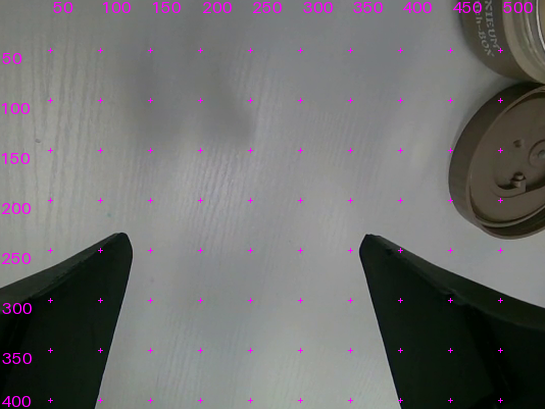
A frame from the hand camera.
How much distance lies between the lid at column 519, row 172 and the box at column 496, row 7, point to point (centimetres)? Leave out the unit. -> 14.0
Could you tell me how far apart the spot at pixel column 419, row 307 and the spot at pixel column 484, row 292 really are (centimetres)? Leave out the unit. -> 1.6
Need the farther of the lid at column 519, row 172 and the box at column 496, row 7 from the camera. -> lid
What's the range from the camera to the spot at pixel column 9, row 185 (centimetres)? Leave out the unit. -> 21.1
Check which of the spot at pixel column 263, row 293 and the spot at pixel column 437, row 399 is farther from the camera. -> spot at pixel column 263, row 293
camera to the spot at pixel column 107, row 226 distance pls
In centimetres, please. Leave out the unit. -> 23.6
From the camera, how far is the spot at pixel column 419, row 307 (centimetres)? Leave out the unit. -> 10.3
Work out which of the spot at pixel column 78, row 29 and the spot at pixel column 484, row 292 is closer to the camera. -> spot at pixel column 484, row 292
